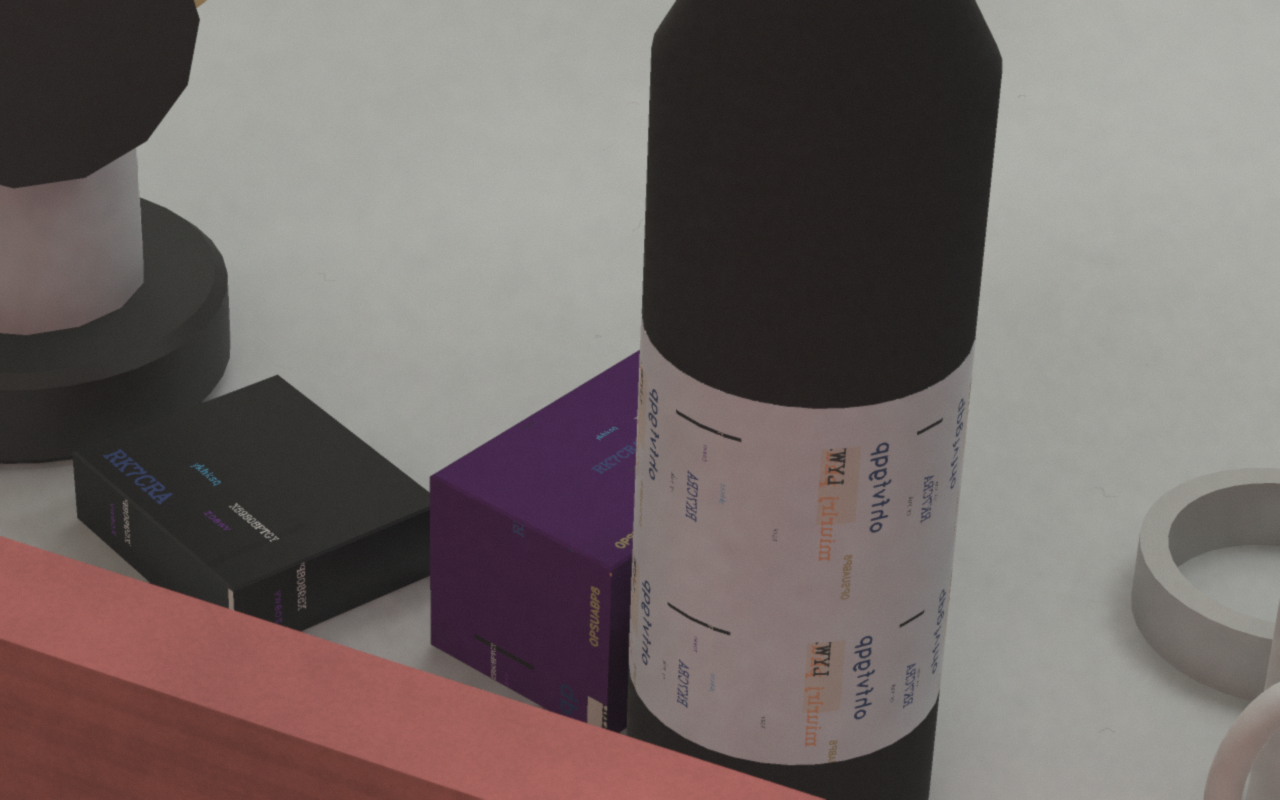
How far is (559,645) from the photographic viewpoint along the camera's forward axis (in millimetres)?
950

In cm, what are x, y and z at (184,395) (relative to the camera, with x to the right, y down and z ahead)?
(-15.1, -0.1, 108.4)

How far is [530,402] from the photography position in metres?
1.108

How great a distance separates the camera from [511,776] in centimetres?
42.3

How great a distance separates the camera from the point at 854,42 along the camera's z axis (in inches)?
30.74

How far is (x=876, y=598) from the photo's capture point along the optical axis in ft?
2.830

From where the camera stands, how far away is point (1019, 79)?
1.320 meters

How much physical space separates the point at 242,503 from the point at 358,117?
0.305 m

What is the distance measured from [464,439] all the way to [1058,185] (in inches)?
11.24

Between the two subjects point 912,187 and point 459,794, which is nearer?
point 459,794

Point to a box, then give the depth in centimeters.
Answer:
(257, 507), 100.5 centimeters

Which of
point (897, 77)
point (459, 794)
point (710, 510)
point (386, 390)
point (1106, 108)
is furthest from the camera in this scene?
point (1106, 108)

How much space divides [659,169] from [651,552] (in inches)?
4.52

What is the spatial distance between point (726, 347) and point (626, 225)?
15.46 inches

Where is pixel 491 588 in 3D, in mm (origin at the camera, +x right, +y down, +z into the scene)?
(-44, 55, 961)

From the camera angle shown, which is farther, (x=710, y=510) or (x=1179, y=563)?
(x=1179, y=563)

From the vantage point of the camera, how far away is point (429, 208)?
47.92 inches

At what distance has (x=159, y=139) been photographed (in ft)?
4.119
